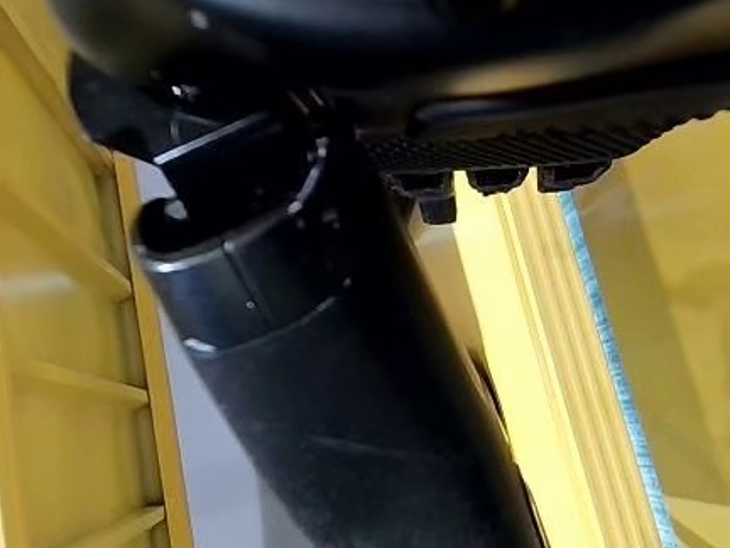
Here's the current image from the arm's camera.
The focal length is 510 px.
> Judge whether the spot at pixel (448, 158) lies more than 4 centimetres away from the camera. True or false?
true
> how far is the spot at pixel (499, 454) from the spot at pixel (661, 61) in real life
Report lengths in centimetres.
7.8 centimetres
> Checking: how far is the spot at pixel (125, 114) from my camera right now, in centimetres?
9.2 centimetres
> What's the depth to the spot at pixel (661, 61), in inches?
2.8 inches
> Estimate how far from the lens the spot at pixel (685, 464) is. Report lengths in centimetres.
65.4 centimetres
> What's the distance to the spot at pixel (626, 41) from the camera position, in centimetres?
6.9 centimetres
